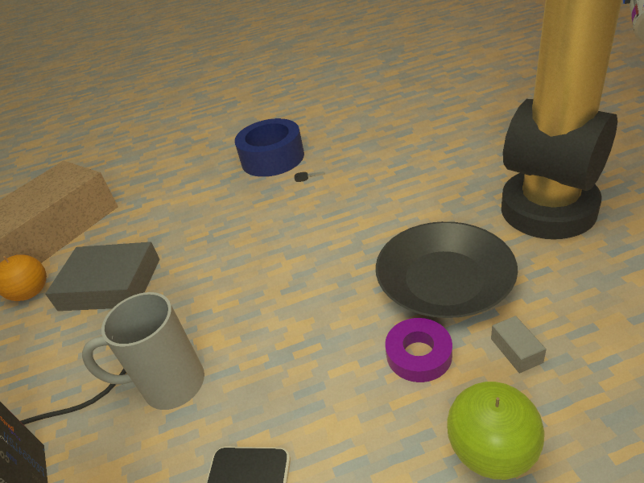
1. What distance is there between the block at 518,344 and the box at 103,276? Measure in centimeters.
51.2 cm.
2. What distance is there between the mug at 151,357 and the spot at 498,175? Measure in centimeters.
54.8 cm.
3. What distance is there between the spot at 126,359 and the spot at 131,21? Measure in centimeters.
158.1 cm.
4. What distance is there between the spot at 83,117 and the spot at 252,110? Measure in centimeters.
41.8 cm.
5. What distance is there between the spot at 187,356 and the spot at 242,481? Measure in centimeters.
13.7 cm.
6. Tell me how far into the scene the block at 518,344 sits, measured from the camera. Measure in centimeters.
51.3 cm.
